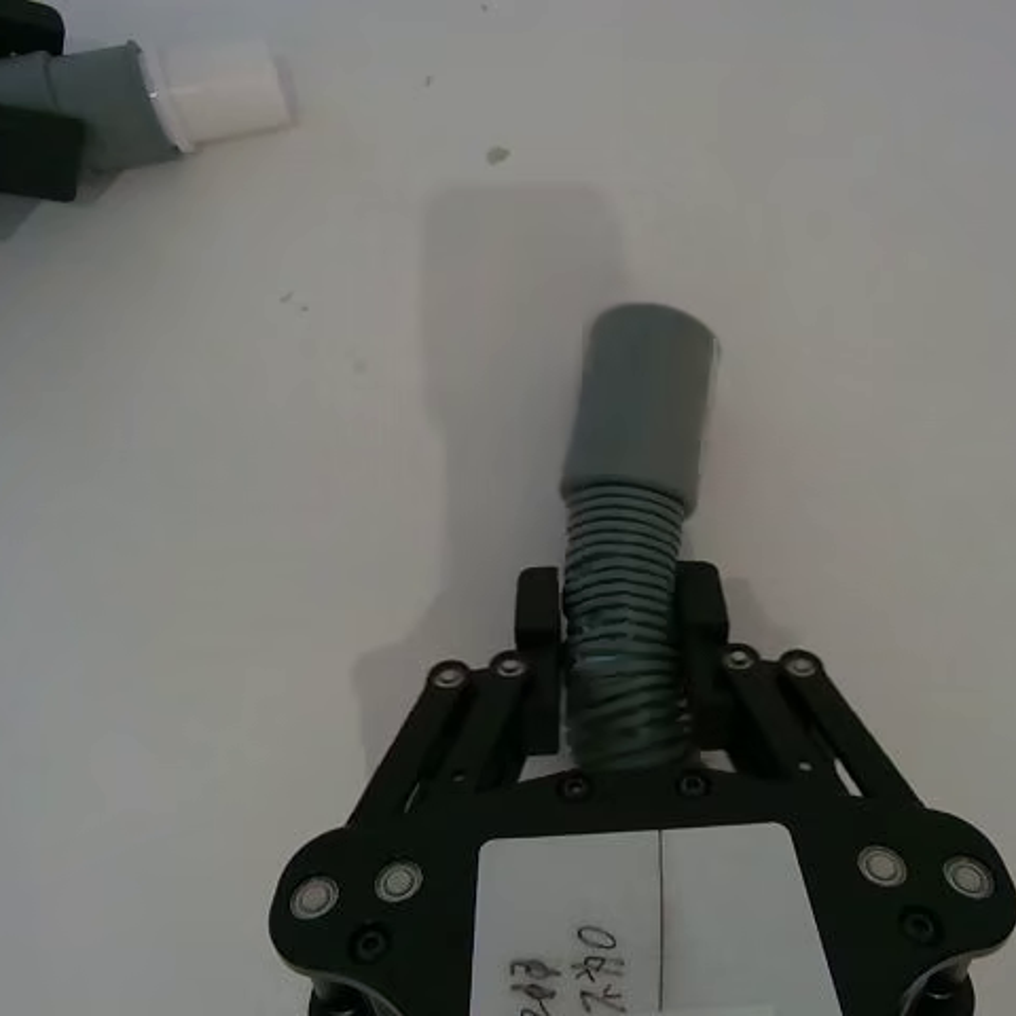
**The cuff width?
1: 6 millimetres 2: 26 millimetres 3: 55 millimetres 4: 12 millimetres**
2

